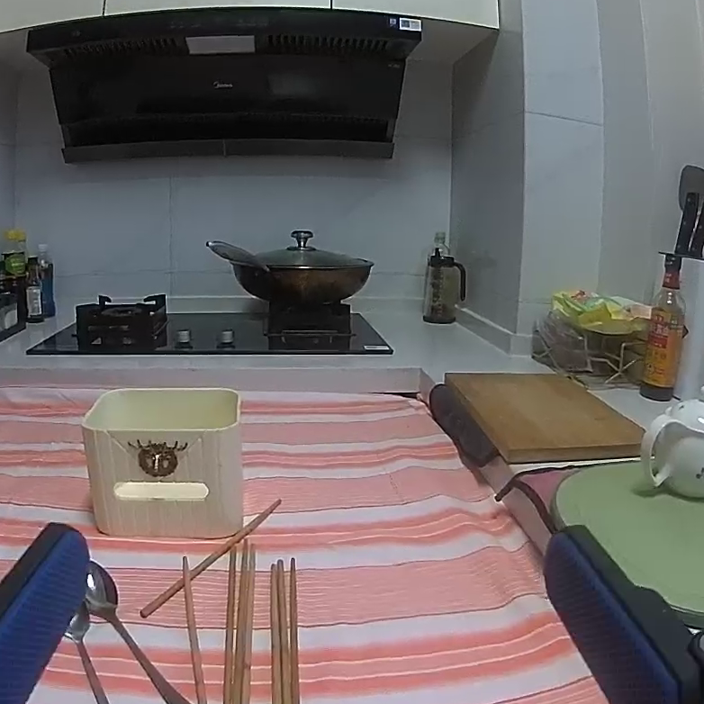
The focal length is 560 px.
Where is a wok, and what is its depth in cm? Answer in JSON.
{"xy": [296, 274], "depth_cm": 111.4}
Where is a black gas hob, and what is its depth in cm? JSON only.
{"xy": [106, 327], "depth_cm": 117.4}
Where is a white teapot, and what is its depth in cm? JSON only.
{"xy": [691, 448], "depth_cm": 44.3}
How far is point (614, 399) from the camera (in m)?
0.819
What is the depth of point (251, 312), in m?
1.472
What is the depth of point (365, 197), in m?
1.481
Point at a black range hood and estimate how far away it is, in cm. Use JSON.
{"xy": [191, 78], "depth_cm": 119.0}
